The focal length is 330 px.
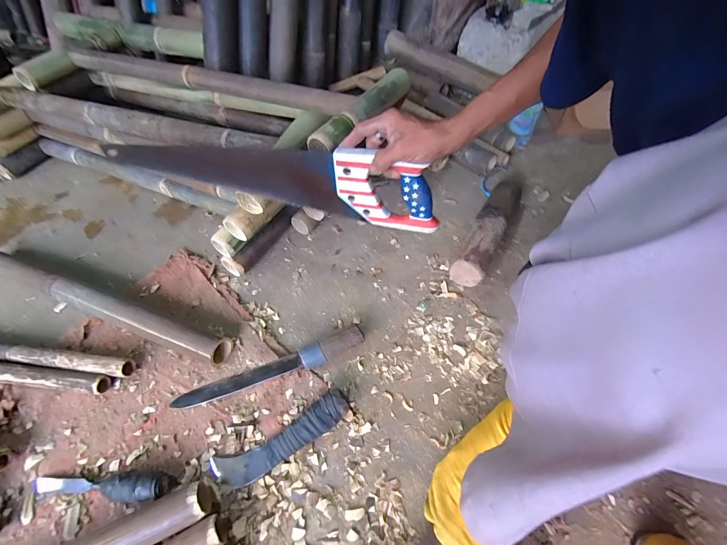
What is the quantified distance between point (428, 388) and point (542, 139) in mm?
721

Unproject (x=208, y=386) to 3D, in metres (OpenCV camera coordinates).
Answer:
(-0.252, 0.185, 0.535)

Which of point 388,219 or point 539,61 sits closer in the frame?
point 539,61

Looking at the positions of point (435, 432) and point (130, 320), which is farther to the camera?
point (130, 320)

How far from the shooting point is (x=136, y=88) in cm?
83.1

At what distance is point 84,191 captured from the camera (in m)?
0.86

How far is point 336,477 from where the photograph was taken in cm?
46.5

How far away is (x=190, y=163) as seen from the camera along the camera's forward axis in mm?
479

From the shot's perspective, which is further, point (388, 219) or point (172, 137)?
point (172, 137)

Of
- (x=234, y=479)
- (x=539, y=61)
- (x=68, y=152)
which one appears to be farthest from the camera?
(x=68, y=152)

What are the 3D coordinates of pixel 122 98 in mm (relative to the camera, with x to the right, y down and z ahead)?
(-660, -477, 901)

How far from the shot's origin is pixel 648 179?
10.7cm

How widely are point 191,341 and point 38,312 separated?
0.38 m

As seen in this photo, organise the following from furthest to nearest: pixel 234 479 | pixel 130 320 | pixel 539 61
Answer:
1. pixel 130 320
2. pixel 234 479
3. pixel 539 61

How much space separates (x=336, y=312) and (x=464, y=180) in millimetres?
436

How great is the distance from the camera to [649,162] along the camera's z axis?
0.361 feet

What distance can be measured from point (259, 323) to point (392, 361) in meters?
0.25

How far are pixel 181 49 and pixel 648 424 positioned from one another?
1.13 metres

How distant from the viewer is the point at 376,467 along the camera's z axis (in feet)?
1.53

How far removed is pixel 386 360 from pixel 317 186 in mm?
304

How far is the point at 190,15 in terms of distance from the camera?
891 mm

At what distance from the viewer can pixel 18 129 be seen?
0.87 m

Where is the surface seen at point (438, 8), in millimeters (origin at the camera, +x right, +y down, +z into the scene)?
(213, -748, 933)
